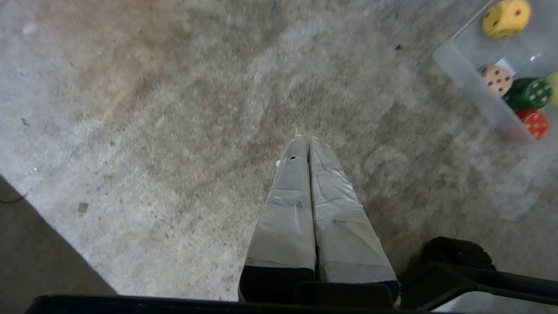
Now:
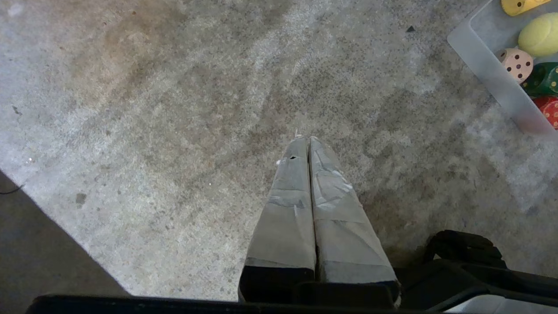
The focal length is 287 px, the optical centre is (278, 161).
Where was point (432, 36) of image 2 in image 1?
[419, 54]
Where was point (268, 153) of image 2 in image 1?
[266, 162]
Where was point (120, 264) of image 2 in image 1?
[119, 273]
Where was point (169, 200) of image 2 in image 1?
[169, 208]
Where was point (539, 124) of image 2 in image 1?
[521, 134]
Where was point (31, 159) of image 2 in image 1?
[35, 169]
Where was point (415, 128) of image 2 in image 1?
[406, 138]
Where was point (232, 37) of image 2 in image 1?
[232, 54]
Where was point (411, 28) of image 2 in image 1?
[399, 46]
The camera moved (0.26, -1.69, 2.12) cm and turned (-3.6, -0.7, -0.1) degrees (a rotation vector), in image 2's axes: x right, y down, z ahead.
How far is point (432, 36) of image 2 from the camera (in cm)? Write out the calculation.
In image 1: (419, 54)
Lens distortion: small
Corrected for the turn = (419, 54) rotated by (3.6, 0.7, 0.1) degrees = (427, 32)
Shift in x = 427 - 432 = -5 px, too small to triangulate
Depth by eye ~ 50.6 cm
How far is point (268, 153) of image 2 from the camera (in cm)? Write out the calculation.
In image 1: (266, 162)
Lens distortion: small
Corrected for the turn = (266, 162) rotated by (3.6, 0.7, 0.1) degrees = (270, 144)
Shift in y = 144 - 153 = -9 px, too small to triangulate
Depth by eye ~ 53.0 cm
